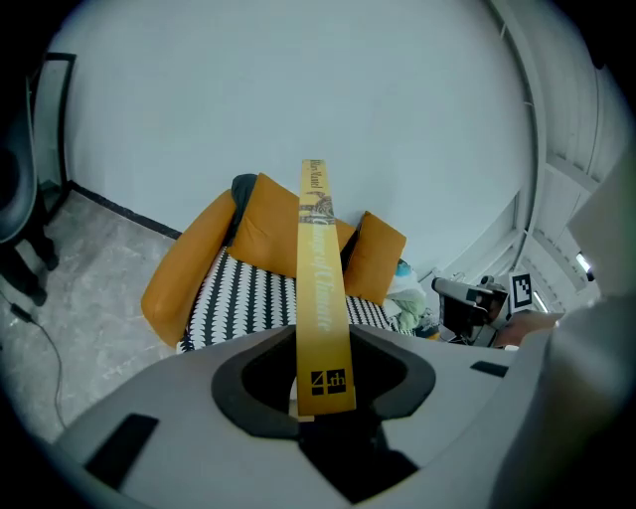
Q: What's the range from the camera to the black-and-white patterned cover at pixel (260, 301)?
A: 51.1 centimeters
Q: Calculate the distance from the black-and-white patterned cover at pixel (260, 301) to the surface at (382, 242).
A: 69.0 centimeters
Q: What depth would a depth sensor at the camera report for the surface at (415, 143)?
A: 60.8 centimeters
Q: Check the photo: how much farther is the surface at (382, 242) than the surface at (244, 158)?
A: 24.0 centimeters
Q: How much distance lies between the surface at (196, 146) and the surface at (415, 143), point to point?
A: 107.8 centimeters
